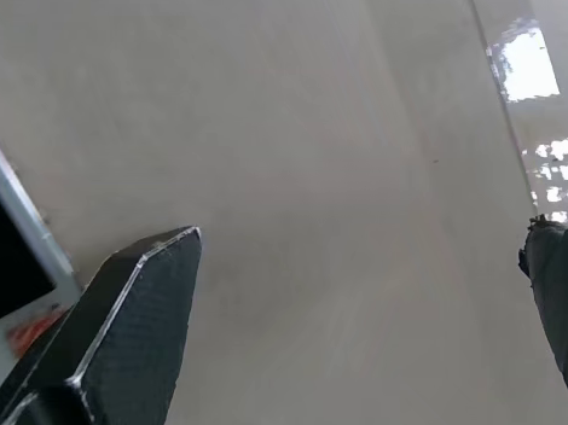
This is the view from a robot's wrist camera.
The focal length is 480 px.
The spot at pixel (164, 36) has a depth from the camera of 4 in.
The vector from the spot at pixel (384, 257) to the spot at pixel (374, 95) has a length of 2 in.
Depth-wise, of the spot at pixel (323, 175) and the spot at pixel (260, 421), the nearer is the spot at pixel (260, 421).
